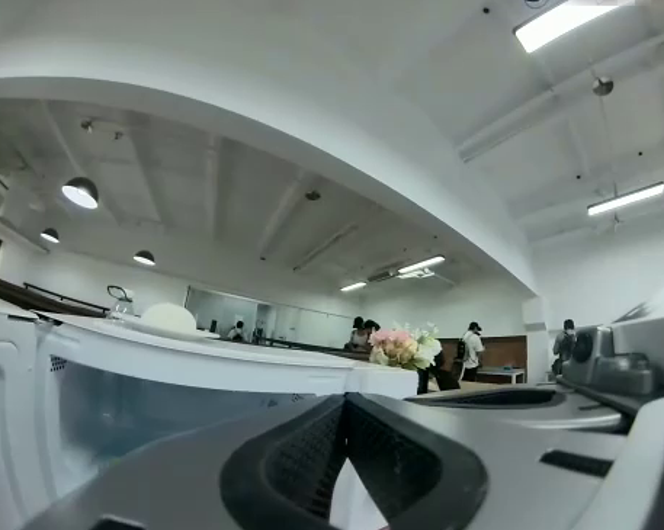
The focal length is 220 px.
Question: Estimate the camera's range to pixel [506, 262]. Give it in m. No need to be exact. Tell me briefly.
Answer: Roughly 2.5 meters.

Question: Estimate the camera's range to pixel [195, 359]. Give it in m. No need to be exact. Tell me briefly.
Answer: Roughly 0.2 meters.

Question: Estimate the camera's range to pixel [337, 95]. Give it in m. No need to be exact. Tell me briefly.
Answer: Roughly 1.6 meters.

